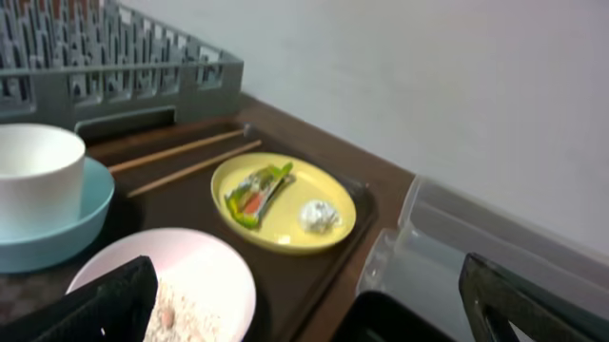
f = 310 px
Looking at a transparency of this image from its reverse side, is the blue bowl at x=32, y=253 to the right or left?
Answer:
right
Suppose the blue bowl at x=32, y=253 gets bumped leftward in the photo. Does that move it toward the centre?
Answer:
no
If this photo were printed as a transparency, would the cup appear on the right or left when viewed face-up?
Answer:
left
